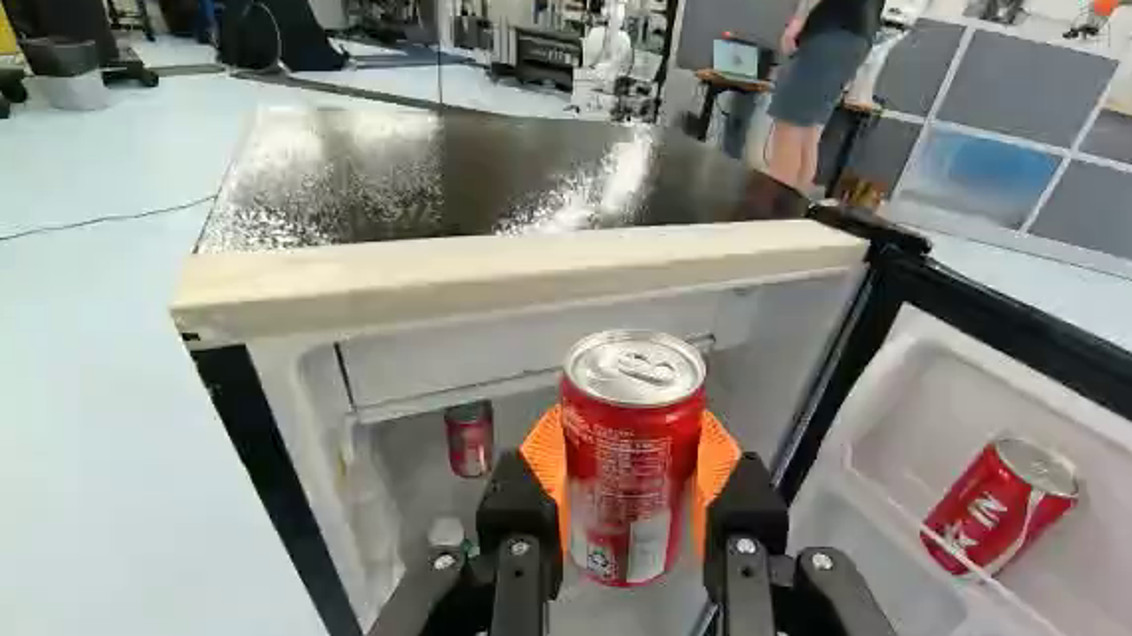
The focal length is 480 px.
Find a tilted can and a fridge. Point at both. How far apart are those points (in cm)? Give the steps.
Tilted can: pixel (1004, 506), depth ≈ 30.9 cm
Fridge: pixel (522, 278), depth ≈ 26.5 cm
Difference across the image ≈ 33.4 cm
Depth difference = 30.9 - 26.5 = 4.4 cm
Total distance = sqrt(difference across the image^2 + depth difference^2) = sqrt(33.4^2 + 4.4^2) = 33.7 cm
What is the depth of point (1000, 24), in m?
2.782
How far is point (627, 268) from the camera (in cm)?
29.1
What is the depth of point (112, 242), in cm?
167.9
